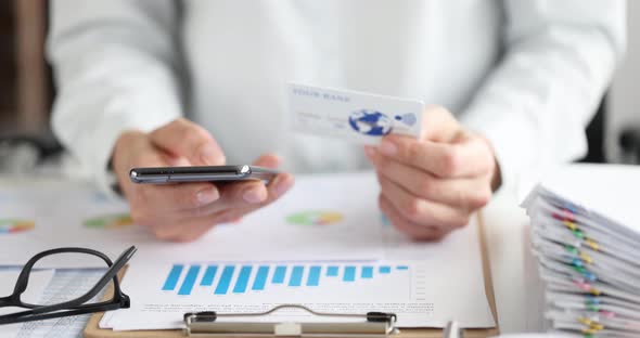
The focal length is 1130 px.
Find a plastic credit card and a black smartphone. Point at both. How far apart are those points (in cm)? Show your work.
Plastic credit card: at (353, 114), depth ≈ 70.0 cm
Black smartphone: at (201, 173), depth ≈ 65.7 cm
Gap across the image ≈ 9.7 cm
Depth gap = 70.0 - 65.7 = 4.3 cm
Straight-line distance = sqrt(gap across the image^2 + depth gap^2) = sqrt(9.7^2 + 4.3^2) = 10.6 cm
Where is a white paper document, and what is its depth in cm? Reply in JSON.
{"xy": [316, 287], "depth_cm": 66.9}
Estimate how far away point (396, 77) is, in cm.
89.5
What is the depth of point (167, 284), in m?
0.681
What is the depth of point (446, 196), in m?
0.733
